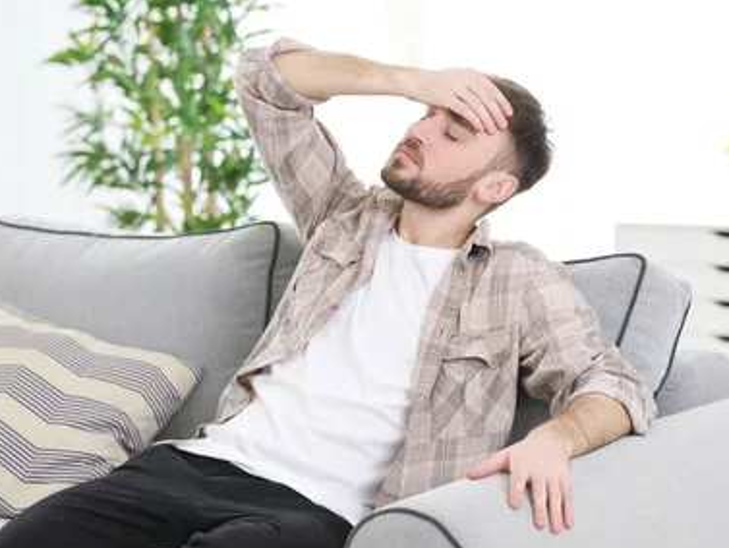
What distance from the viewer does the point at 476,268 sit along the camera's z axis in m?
2.38

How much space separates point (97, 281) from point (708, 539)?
48.9 inches

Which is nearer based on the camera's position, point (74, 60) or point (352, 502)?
point (352, 502)

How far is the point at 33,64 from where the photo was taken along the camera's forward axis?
4.95 metres

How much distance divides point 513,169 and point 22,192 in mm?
2835

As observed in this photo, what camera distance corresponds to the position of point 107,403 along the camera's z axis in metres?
2.63

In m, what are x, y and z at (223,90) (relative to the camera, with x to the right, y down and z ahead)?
(-0.37, -0.48, 4.20)

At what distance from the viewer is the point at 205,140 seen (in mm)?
4201

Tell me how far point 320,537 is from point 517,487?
1.16 ft

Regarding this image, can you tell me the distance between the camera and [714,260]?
4.29 meters

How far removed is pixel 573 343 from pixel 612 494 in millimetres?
315

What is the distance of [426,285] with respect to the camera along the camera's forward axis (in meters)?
2.39

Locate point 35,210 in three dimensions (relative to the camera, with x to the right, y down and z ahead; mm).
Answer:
(-1023, -199, 5021)

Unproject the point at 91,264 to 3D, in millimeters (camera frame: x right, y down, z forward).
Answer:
(-486, -17, 2876)

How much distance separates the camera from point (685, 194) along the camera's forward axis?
502 cm

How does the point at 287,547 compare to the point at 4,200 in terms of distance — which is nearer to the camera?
the point at 287,547

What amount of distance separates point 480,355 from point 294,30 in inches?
129

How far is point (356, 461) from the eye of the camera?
2.29m

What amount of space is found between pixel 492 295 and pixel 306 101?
44 centimetres

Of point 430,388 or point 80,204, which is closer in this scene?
point 430,388

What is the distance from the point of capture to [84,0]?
13.4 ft

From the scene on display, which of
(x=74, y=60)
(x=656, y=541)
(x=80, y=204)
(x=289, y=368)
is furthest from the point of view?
(x=80, y=204)

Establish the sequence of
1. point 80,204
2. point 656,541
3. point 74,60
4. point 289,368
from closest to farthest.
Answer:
1. point 656,541
2. point 289,368
3. point 74,60
4. point 80,204
